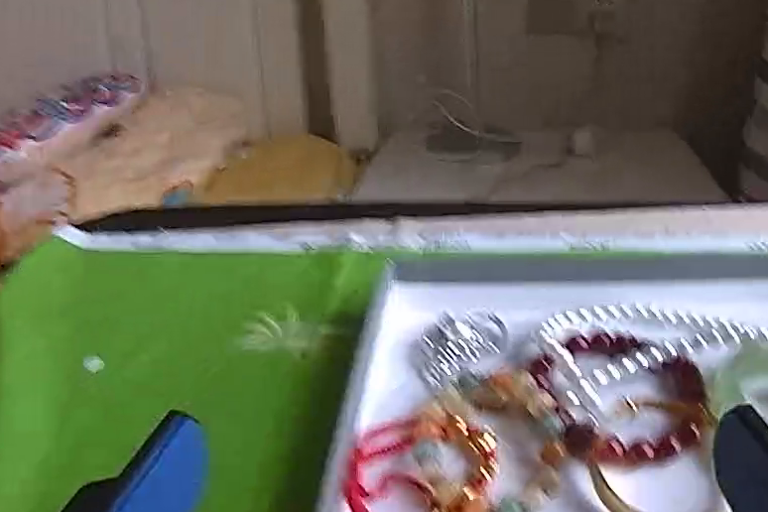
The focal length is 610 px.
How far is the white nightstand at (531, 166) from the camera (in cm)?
92.4
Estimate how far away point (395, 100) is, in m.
1.038
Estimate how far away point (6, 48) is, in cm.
99.6
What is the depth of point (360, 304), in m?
0.325
